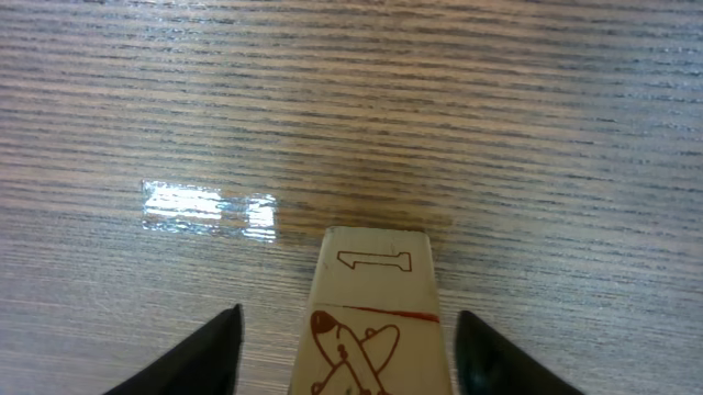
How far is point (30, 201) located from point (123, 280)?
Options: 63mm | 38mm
38mm
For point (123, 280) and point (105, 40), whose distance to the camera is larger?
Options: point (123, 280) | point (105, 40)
point (123, 280)
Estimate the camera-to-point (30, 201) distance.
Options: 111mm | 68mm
111mm
